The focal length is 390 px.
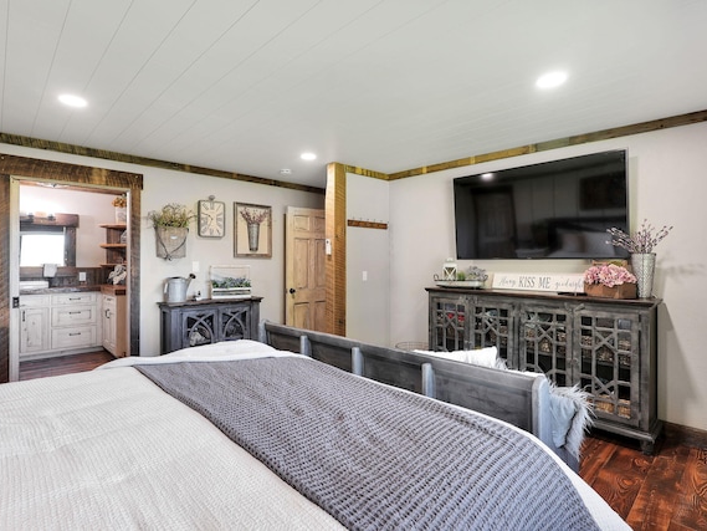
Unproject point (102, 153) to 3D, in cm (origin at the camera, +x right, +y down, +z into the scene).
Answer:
(-237, -106, 366)

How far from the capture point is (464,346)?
359 centimetres

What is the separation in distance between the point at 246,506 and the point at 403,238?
13.1ft

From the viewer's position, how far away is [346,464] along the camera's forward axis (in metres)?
1.03

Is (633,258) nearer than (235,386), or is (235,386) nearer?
(235,386)

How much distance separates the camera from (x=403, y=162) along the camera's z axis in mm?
4190

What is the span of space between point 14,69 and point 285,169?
8.21 ft

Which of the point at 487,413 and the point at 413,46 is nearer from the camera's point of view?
the point at 487,413

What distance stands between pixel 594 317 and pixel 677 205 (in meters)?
1.04

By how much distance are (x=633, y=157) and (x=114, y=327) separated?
574 centimetres

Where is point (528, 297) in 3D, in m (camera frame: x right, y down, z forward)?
(1.42, 0.26, 3.18)

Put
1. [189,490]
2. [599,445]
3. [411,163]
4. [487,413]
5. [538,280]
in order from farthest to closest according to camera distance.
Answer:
[411,163]
[538,280]
[599,445]
[487,413]
[189,490]

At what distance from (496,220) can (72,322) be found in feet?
17.8

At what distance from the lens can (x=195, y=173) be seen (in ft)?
14.0

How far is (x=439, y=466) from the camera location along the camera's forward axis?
1.01 m

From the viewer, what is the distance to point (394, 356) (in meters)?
1.86

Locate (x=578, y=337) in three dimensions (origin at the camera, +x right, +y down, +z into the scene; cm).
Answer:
(168, 54, 293)

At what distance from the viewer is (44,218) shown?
544 cm

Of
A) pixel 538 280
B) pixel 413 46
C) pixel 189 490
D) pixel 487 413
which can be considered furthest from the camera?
pixel 538 280

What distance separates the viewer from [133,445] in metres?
1.12

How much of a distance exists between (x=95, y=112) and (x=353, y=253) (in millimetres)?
2567

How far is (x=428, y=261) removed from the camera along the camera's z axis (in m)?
4.42

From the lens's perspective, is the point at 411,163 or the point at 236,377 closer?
the point at 236,377
